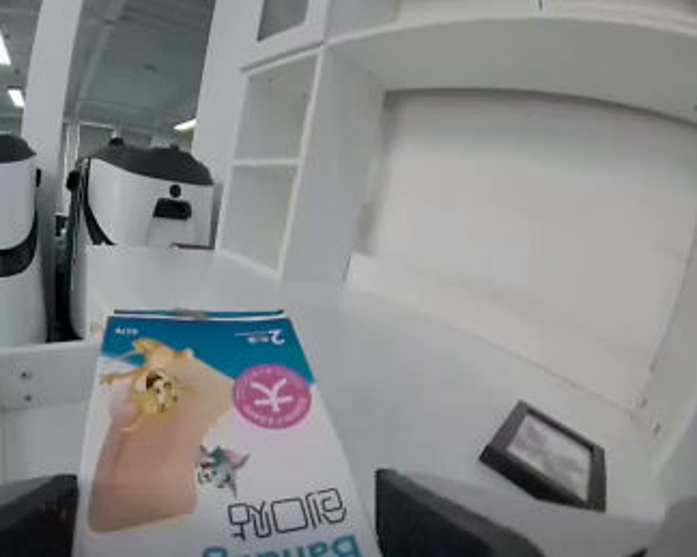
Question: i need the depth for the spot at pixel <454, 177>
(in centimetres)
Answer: approx. 79.7 centimetres

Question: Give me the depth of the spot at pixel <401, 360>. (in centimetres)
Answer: approx. 43.1 centimetres

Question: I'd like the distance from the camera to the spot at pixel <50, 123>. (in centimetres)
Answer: approx. 110.4 centimetres

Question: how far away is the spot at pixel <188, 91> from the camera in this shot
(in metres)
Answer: approx. 3.715 metres

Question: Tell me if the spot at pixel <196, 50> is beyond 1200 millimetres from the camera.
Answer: yes

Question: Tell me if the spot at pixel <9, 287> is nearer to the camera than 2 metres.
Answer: yes

